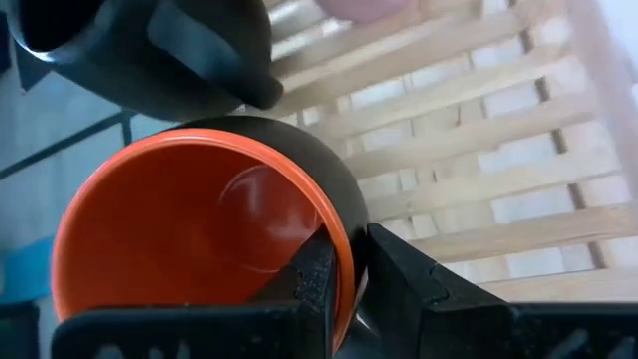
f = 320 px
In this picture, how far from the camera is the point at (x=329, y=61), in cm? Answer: I'd estimate 19.2 centimeters.
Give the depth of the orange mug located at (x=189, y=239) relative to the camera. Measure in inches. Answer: I'd say 5.4 inches.
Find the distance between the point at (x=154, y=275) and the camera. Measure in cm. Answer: 12.5 centimeters from the camera.
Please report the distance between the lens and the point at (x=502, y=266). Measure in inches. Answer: Depth: 5.8 inches.
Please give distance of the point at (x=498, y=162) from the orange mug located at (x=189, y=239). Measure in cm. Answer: Best guess: 14.4 centimeters.
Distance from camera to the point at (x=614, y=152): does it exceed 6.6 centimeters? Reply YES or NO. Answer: YES
